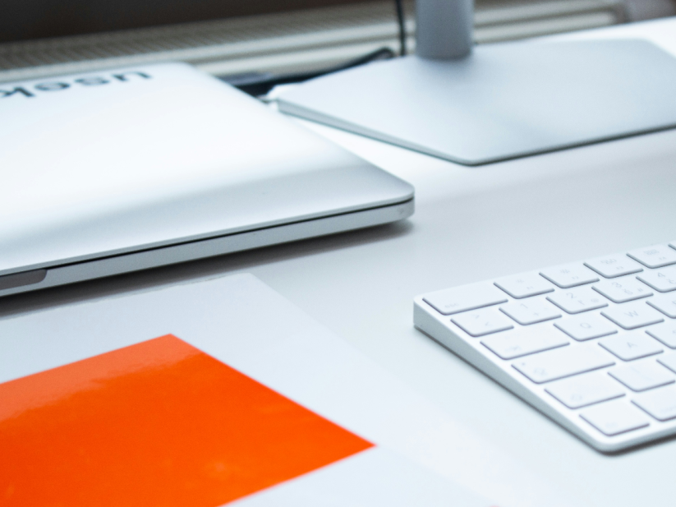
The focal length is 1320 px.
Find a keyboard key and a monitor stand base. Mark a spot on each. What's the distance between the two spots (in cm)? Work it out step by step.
Keyboard key: at (563, 363), depth ≈ 41.9 cm
Monitor stand base: at (517, 99), depth ≈ 60.3 cm
Difference in the image plane ≈ 11.3 cm
Depth difference = 60.3 − 41.9 = 18.4 cm
Total distance = √(difference in the image plane² + depth difference²) = √(11.3² + 18.4²) = 21.6 cm
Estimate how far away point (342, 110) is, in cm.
60.9
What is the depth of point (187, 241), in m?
0.48
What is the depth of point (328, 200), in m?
0.50
